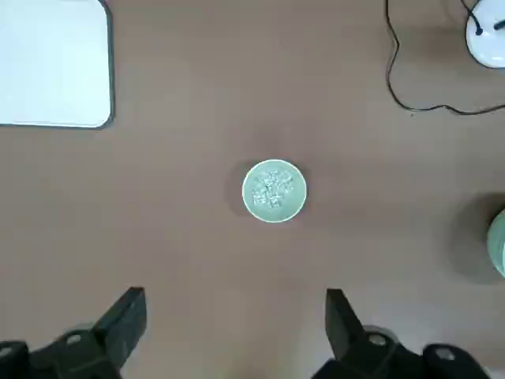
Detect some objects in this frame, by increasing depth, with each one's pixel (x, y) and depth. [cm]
1. black cable: [396, 49]; 57.5 cm
2. green cup: [274, 190]; 61.1 cm
3. light green bowl: [292, 203]; 61.2 cm

